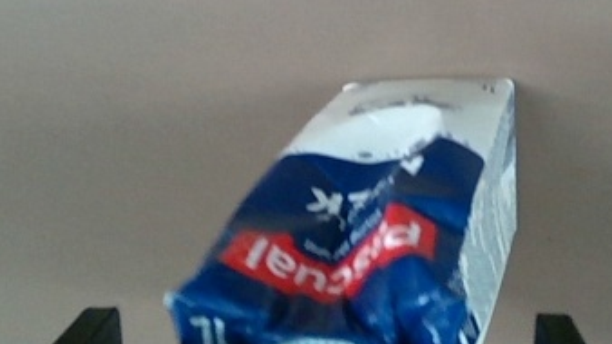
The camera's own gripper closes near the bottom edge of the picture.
sideways + vertical offset from gripper axis to the milk near 368,254
Give it in cm. Positive means right and up.
(1, 2)
